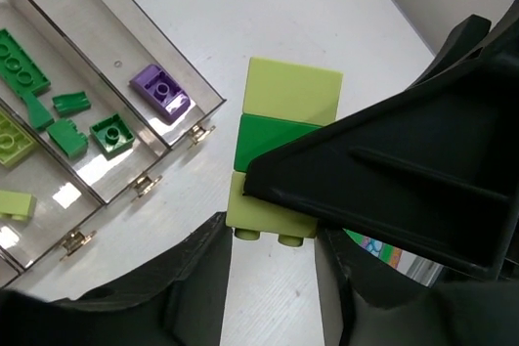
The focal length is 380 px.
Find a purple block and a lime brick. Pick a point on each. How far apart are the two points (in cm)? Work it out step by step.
Purple block: pixel (153, 83), depth ≈ 42.4 cm
Lime brick: pixel (288, 91), depth ≈ 12.8 cm
Offset across the image ≈ 16.7 cm
Depth offset = 42.4 - 12.8 = 29.6 cm
Total distance = √(offset across the image² + depth offset²) = √(16.7² + 29.6²) = 34.0 cm
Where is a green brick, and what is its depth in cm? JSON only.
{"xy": [0, 49], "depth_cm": 36.5}
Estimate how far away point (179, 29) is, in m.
0.460
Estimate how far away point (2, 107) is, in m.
0.320
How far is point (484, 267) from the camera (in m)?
0.110
